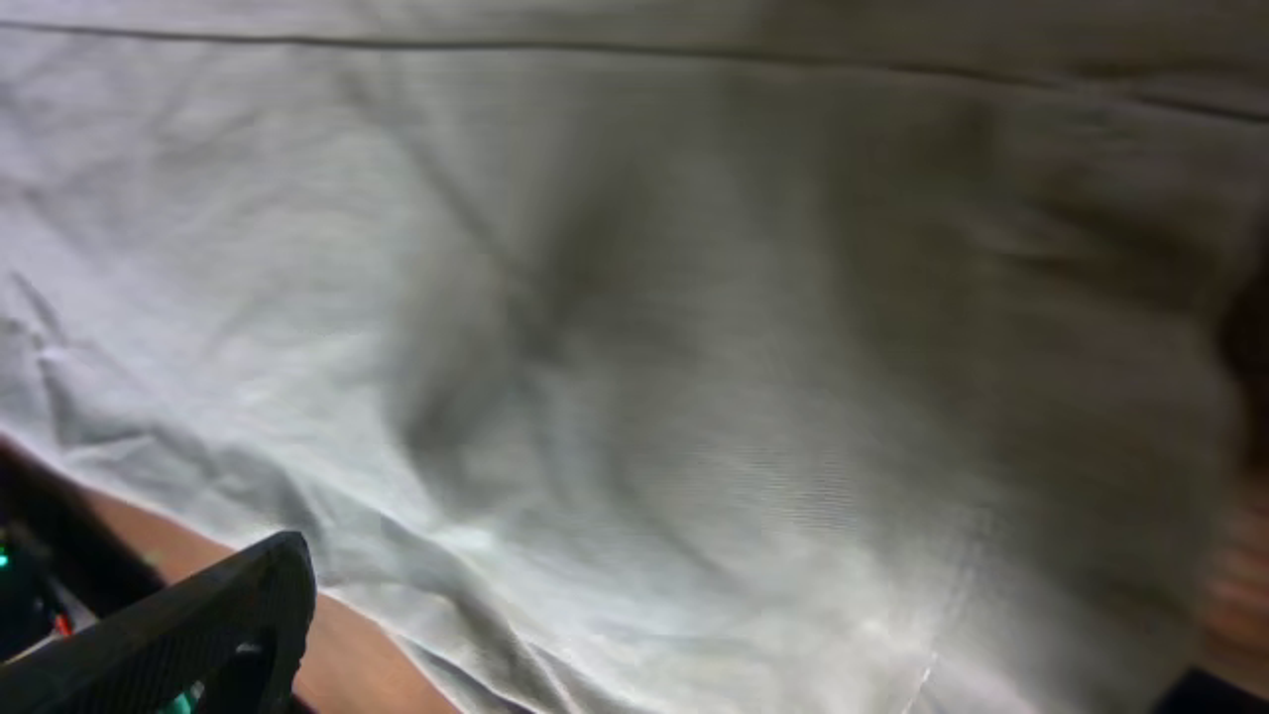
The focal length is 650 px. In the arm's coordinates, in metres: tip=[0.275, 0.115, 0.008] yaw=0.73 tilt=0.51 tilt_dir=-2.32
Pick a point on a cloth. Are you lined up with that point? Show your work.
Cloth: at (671, 310)
Spot straight below the gripper: (693, 498)
Gap right in the picture ~ -0.006 m
Gap up in the picture ~ 0.036 m
Picture right, in the arm's axes = (cos(yaw), sin(yaw)) = (cos(0.73), sin(0.73)) = (0.745, 0.667)
Picture up, in the arm's axes = (-sin(yaw), cos(yaw)) = (-0.667, 0.745)
Move = gap right * picture right + gap up * picture up = -0.006 * (0.745, 0.667) + 0.036 * (-0.667, 0.745) = (-0.028, 0.023) m
Target = tip + move = (0.275, 0.115) + (-0.028, 0.023) = (0.247, 0.138) m
Length of the move = sqrt((-0.028)**2 + 0.023**2) = 0.036 m
Lined up (within 0.02 m)? 0.036 >= 0.02, so no
